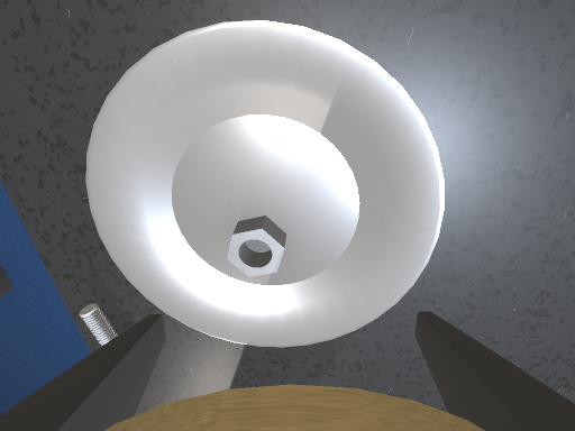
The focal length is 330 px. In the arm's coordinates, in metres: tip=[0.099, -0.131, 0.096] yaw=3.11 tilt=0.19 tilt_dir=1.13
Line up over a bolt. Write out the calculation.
Bolt: pixel (98, 323)
Going straight down, the gripper lands at: (302, 183)
Gap right in the picture ~ -0.183 m
Gap up in the picture ~ -0.134 m
Picture right, in the arm's axes = (cos(yaw), sin(yaw)) = (cos(3.11), sin(3.11)) = (-1.000, 0.032)
Picture up, in the arm's axes = (-sin(yaw), cos(yaw)) = (-0.032, -1.000)
Move = gap right * picture right + gap up * picture up = -0.183 * (-1.000, 0.032) + (-0.134) * (-0.032, -1.000) = (0.187, 0.128) m
New position = tip + move = (0.099, -0.131) + (0.187, 0.128) = (0.286, -0.003) m
Distance to move = sqrt(0.187**2 + 0.128**2) = 0.227 m
Lined up to begin with (within 0.02 m)? 0.227 >= 0.02, so no
